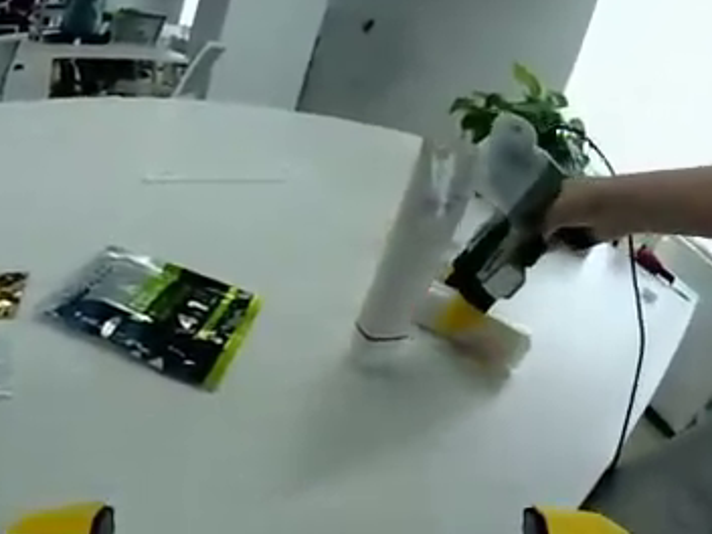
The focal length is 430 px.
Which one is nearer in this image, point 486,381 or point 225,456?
point 225,456

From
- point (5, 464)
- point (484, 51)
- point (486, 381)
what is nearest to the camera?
point (5, 464)

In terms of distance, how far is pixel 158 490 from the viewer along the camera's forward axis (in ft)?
0.620

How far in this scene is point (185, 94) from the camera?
1.811 metres

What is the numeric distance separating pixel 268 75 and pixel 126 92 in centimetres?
118.5

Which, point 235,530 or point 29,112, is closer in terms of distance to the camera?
point 235,530

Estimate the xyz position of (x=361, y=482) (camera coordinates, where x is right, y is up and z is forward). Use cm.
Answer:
(0.5, -13.2, 24.1)

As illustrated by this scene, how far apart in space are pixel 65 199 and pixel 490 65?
9.205ft

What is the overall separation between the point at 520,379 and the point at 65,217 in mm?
506

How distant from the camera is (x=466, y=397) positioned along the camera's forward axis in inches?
13.63

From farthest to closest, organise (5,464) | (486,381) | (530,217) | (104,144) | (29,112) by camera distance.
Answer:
(29,112), (104,144), (486,381), (530,217), (5,464)

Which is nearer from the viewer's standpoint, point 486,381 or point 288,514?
point 288,514

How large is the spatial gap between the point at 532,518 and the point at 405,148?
4.056ft

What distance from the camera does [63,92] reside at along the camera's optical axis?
297.9cm

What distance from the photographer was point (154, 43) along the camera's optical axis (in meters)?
2.953

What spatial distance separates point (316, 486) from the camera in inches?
8.98

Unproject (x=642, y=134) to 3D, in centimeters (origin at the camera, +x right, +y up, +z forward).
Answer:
(163.8, 80.6, 197.3)

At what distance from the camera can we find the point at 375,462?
0.258m

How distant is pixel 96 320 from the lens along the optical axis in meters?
0.273

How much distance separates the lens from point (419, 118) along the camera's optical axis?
9.929 feet

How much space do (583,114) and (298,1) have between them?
2046 millimetres

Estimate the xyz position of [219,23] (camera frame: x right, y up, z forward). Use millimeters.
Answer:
(-879, 1696, 2484)

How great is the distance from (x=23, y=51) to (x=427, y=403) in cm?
273.2
